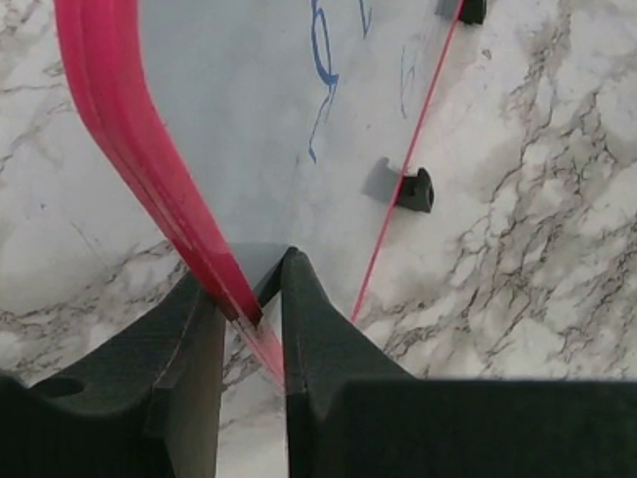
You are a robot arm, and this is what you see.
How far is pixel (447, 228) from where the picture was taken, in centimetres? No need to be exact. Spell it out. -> Thirty-eight centimetres
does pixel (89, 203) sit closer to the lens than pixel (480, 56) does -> Yep
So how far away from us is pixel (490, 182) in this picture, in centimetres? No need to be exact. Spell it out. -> Forty centimetres
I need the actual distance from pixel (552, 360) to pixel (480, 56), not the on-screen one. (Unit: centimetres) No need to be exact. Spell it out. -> Nineteen centimetres
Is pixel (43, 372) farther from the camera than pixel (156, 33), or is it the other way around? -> Pixel (43, 372)
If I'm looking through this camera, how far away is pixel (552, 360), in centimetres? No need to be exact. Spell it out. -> Thirty-eight centimetres
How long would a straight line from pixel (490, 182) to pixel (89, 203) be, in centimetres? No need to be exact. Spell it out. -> Twenty-three centimetres
